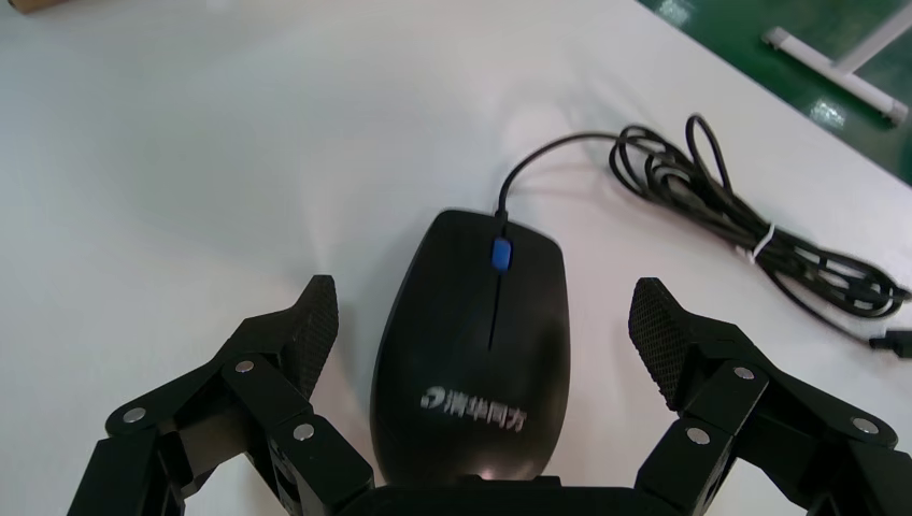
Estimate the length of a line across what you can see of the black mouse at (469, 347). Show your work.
Physical size ≈ 5.9 cm
Edges: (381, 347), (569, 347)
Apparent size = 569 - 381 = 188 px
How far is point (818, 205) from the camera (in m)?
0.240
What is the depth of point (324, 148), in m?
0.191
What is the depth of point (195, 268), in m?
0.158
